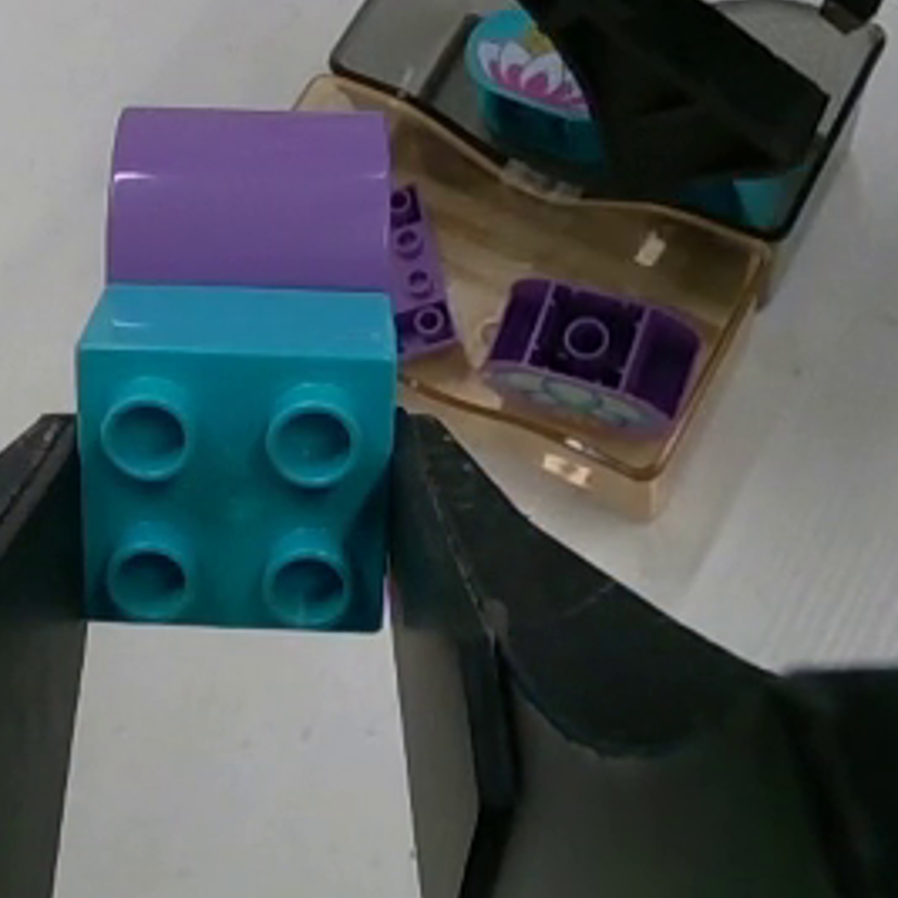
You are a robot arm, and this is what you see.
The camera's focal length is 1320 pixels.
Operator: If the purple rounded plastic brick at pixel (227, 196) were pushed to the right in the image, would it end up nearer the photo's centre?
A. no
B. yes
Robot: B
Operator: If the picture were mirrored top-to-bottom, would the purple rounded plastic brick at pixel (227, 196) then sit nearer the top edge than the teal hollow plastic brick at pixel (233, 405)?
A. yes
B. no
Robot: B
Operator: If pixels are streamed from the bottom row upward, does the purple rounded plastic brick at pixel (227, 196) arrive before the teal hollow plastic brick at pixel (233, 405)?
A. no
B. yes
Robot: A
